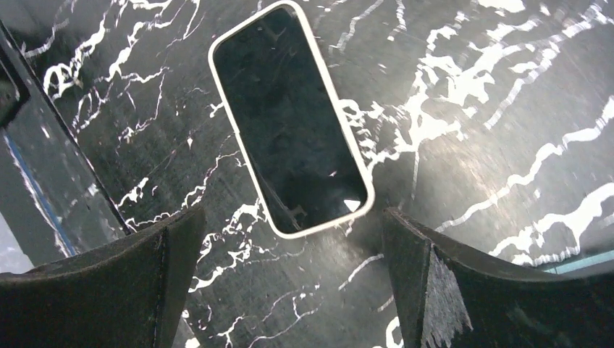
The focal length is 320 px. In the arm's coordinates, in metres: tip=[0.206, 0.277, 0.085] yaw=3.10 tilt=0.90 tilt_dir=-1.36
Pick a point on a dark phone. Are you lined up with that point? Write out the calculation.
Dark phone: pixel (310, 179)
Spot straight below the gripper: (322, 202)
Gap right in the image ≈ -0.008 m
Gap up in the image ≈ 0.016 m
Image right, in the arm's axes = (cos(yaw), sin(yaw)) = (cos(3.10), sin(3.10)) = (-0.999, 0.042)
Image up, in the arm's axes = (-sin(yaw), cos(yaw)) = (-0.042, -0.999)
Move = gap right × image right + gap up × image up = -0.008 × (-0.999, 0.042) + 0.016 × (-0.042, -0.999) = (0.007, -0.016) m
Goal = tip + move = (0.206, 0.277) + (0.007, -0.016) = (0.213, 0.261) m
Distance to move = √(0.007² + (-0.016)²) = 0.017 m
Lined up (within 0.02 m)? 0.017 < 0.02, so yes
